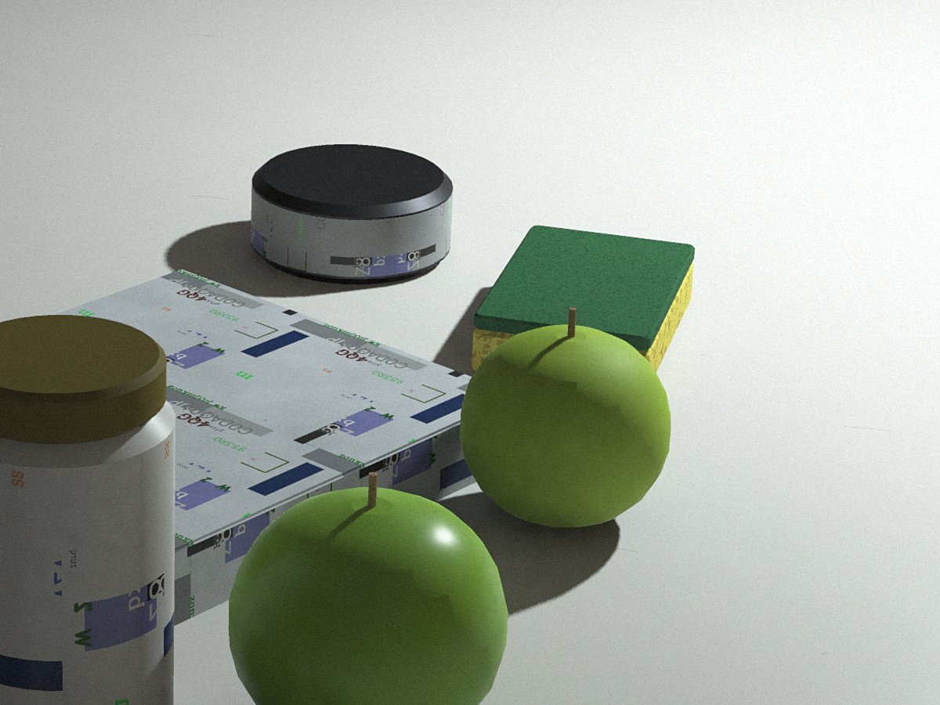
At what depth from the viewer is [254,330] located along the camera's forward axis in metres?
1.11

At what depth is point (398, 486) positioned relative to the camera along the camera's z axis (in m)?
1.02

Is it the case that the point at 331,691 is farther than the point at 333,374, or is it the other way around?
the point at 333,374

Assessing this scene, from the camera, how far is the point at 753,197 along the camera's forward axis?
4.419 ft

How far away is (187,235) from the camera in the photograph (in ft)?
4.17

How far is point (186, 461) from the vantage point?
3.271 ft

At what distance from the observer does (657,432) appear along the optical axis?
3.288 feet

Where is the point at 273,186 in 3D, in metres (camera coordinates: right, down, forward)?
(-0.081, -0.069, 1.228)

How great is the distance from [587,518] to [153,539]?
222 mm

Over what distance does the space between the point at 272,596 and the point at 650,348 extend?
320 mm

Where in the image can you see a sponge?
(593, 282)

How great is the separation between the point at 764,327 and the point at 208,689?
0.37 m

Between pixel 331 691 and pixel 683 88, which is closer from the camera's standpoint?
pixel 331 691

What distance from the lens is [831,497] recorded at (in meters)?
1.06

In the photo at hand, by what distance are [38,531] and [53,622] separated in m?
0.03

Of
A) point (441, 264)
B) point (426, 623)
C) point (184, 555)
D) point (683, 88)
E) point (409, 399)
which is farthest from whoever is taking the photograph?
point (683, 88)

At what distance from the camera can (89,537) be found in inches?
31.82

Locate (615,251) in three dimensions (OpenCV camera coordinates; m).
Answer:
(0.059, -0.041, 1.204)
